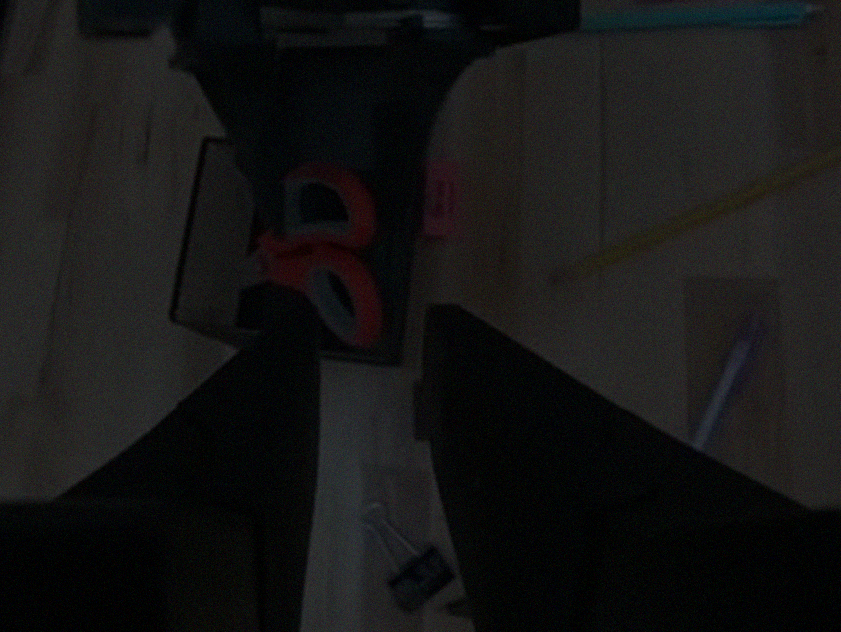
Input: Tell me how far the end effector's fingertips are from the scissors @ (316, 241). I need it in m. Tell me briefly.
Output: 0.216 m in a straight line.
